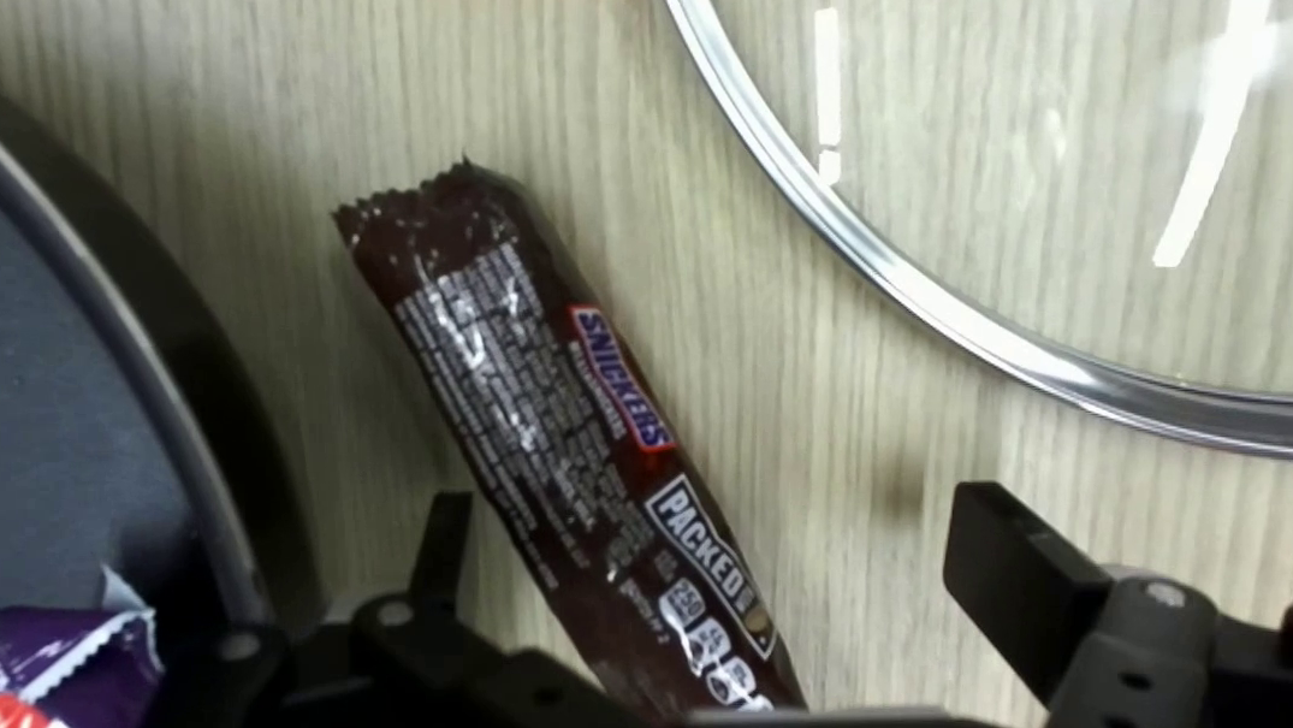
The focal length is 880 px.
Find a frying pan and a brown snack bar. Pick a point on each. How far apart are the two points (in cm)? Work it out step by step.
Frying pan: at (18, 422), depth ≈ 18.4 cm
Brown snack bar: at (585, 473), depth ≈ 15.6 cm
Difference across the image ≈ 11.8 cm
Depth difference = 18.4 − 15.6 = 2.8 cm
Total distance = √(difference across the image² + depth difference²) = √(11.8² + 2.8²) = 12.1 cm
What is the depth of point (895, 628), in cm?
18.2
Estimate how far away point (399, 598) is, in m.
0.116
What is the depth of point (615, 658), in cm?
16.0
